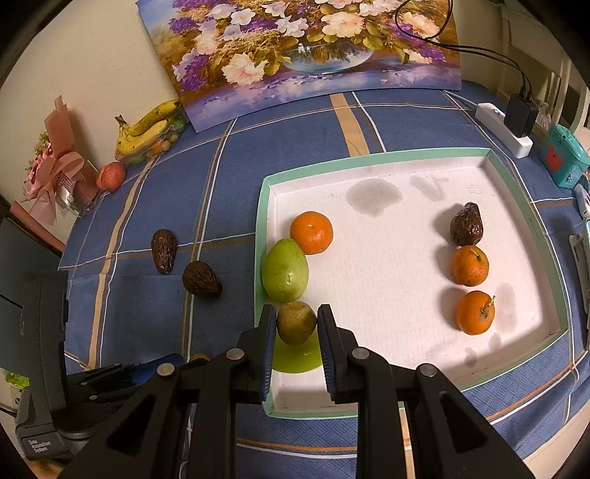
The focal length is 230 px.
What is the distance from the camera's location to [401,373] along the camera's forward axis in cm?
6.9

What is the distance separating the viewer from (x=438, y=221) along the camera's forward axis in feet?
0.627

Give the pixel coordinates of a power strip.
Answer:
(505,129)

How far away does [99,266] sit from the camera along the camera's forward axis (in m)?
0.317

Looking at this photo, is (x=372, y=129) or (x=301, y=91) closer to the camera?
(x=372, y=129)

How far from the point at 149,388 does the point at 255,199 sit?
238 mm

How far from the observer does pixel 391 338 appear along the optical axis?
0.161 metres

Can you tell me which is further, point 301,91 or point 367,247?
point 301,91

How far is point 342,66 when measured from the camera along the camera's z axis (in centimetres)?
30.1

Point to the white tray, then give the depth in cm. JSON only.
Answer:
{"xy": [406, 295], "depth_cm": 17.2}

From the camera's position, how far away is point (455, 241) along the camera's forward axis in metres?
0.169

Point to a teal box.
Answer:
(562, 160)

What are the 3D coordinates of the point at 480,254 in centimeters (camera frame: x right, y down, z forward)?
(15.4, 0.1, 14.0)

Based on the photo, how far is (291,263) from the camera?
0.175m

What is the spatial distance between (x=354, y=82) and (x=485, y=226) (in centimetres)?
34.0

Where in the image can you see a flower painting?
[306,52]

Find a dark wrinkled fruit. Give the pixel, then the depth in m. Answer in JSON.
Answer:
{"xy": [467, 225], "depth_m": 0.153}

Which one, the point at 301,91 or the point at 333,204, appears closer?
the point at 333,204

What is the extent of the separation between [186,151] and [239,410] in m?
0.436

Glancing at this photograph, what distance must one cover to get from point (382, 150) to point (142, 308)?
368mm

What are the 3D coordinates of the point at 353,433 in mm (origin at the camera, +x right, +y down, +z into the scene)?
(46, 141, 131)

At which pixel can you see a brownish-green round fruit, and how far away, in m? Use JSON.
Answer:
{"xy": [296, 322], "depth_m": 0.119}

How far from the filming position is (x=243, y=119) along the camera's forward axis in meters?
0.379
